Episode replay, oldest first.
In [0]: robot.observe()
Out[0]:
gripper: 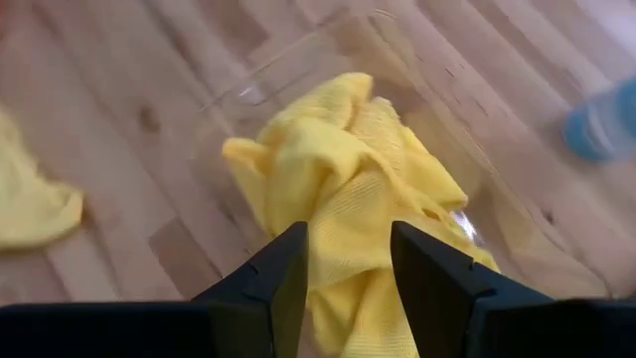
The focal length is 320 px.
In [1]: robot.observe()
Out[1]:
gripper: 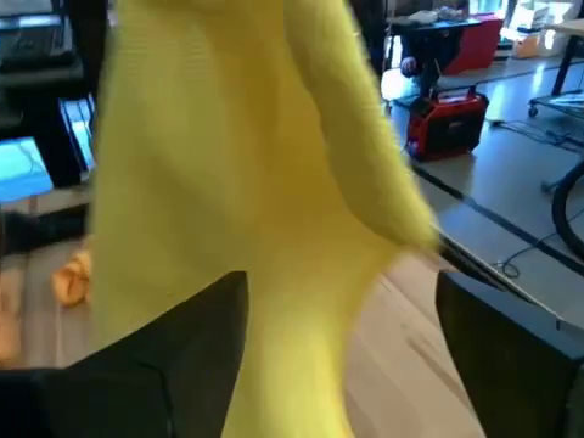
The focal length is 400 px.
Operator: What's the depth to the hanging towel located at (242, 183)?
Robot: approximately 13.1 centimeters
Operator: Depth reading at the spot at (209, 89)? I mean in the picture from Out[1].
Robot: approximately 12.7 centimeters
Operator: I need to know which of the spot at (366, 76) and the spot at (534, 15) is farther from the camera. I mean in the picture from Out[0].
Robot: the spot at (534, 15)
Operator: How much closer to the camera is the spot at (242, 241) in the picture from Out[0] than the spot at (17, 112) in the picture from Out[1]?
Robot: 65.1 centimeters
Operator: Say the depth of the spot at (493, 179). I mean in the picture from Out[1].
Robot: approximately 244.2 centimeters
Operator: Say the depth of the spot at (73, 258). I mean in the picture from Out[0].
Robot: approximately 31.5 centimeters
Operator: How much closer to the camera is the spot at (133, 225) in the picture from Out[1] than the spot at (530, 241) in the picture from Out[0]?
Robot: 14.0 centimeters
